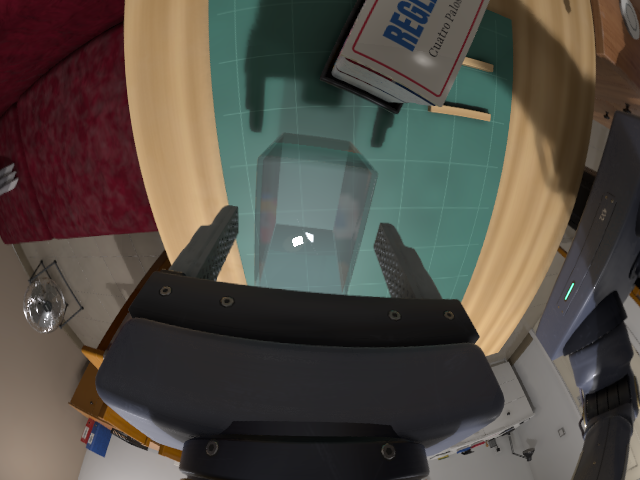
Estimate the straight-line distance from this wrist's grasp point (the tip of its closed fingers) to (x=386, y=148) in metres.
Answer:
0.12

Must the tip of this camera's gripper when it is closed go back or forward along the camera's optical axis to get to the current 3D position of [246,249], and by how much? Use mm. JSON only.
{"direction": "forward", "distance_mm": 108}

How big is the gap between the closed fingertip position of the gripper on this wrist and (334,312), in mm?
97

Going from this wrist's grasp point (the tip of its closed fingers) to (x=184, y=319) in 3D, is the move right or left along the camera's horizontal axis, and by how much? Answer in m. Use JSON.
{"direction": "left", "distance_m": 0.029}

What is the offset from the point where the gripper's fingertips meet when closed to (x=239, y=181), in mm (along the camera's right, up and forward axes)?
(-70, 48, 67)

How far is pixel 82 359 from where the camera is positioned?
184.2 cm

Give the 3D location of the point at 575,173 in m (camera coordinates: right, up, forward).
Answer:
(0.381, 0.099, 0.228)

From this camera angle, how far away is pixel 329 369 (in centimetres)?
5.4

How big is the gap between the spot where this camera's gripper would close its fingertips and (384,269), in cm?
5.6

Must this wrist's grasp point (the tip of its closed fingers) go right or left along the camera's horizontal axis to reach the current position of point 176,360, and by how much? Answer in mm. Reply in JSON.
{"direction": "left", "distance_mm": 26}

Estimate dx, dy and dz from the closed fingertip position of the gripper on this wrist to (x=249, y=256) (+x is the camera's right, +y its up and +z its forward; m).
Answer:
(-0.072, -0.027, 0.113)

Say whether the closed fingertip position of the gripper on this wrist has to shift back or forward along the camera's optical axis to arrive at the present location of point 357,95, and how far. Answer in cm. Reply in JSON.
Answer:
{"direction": "forward", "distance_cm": 2.2}

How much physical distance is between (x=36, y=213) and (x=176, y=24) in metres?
1.23

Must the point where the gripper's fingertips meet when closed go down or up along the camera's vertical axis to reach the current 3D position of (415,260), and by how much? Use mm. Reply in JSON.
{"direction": "down", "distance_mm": 19}

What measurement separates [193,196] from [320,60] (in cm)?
18.6

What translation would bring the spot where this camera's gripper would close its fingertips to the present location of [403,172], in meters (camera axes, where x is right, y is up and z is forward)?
(0.088, 0.057, 0.066)

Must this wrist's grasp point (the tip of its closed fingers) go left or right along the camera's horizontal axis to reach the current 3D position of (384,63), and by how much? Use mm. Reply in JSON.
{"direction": "right", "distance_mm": 38}

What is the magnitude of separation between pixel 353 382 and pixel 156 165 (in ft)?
0.91

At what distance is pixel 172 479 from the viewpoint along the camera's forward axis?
141.0 centimetres

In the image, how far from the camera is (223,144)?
211mm
